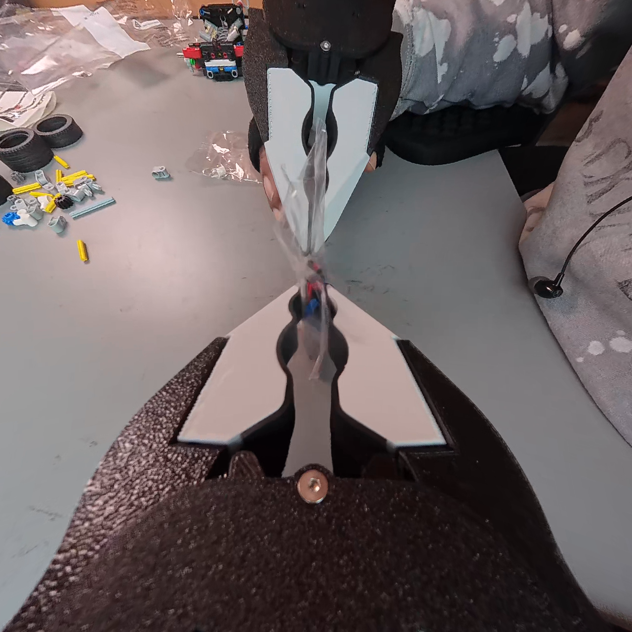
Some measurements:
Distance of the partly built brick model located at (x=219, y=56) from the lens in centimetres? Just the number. 34.4
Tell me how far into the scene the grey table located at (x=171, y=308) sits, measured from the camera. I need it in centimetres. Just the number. 20.2
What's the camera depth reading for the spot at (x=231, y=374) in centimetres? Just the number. 8.2
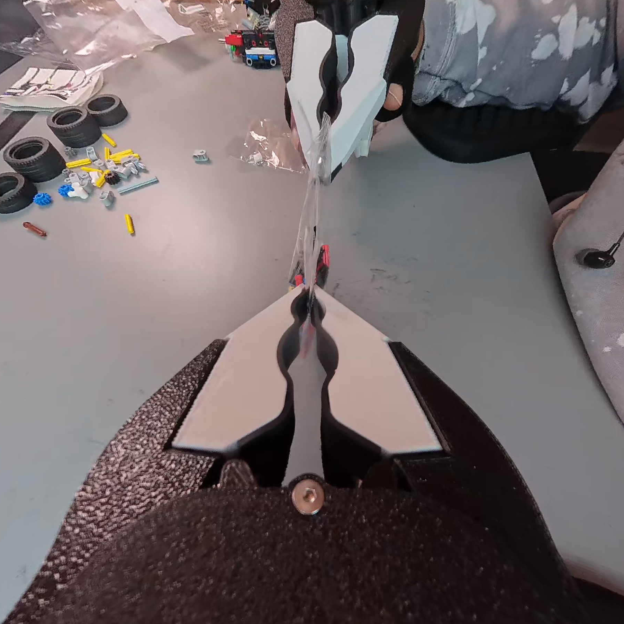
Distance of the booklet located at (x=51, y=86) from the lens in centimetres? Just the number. 36.0
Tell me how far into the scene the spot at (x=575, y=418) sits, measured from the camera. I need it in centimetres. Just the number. 17.8
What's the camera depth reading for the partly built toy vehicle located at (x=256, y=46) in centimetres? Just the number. 38.0
